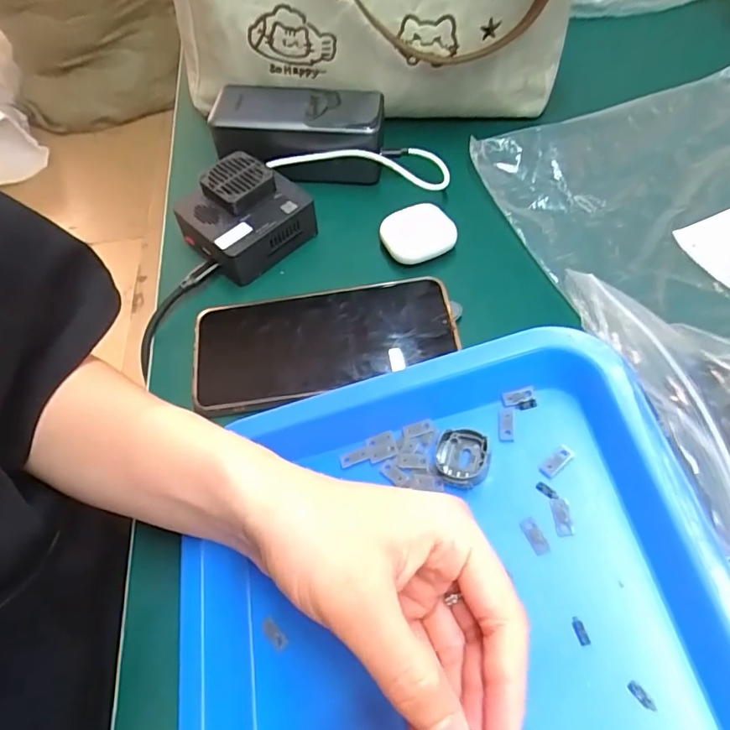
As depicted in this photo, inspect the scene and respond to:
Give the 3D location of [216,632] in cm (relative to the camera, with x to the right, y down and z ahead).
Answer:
(-7.2, 12.9, 25.1)

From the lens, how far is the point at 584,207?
0.403 m

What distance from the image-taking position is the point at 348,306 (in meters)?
0.346

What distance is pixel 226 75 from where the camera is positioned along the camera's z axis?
0.428 metres

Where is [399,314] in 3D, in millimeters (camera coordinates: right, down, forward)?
(23, -33, 339)

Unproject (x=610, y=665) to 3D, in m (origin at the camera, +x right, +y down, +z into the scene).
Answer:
(0.096, 0.118, 0.205)

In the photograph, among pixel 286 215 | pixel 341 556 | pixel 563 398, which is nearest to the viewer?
pixel 341 556

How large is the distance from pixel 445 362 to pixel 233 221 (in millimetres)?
190

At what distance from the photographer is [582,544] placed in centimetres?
22.8

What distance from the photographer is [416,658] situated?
163 mm

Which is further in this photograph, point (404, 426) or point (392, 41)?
point (392, 41)

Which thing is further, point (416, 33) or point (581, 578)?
point (416, 33)

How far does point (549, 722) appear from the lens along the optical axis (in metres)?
0.202

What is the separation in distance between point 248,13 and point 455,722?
0.445 metres

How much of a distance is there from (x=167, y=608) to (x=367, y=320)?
19.6 centimetres

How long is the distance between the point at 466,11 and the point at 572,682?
1.397 feet

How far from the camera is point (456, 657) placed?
0.203 meters

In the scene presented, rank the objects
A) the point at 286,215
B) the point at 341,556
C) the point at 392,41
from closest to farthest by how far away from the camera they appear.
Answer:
the point at 341,556
the point at 286,215
the point at 392,41

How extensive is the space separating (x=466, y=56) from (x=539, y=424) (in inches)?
11.99

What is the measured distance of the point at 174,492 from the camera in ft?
0.730

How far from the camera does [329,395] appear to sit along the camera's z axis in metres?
0.272

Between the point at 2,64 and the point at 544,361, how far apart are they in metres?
2.034

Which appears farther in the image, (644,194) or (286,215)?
(644,194)
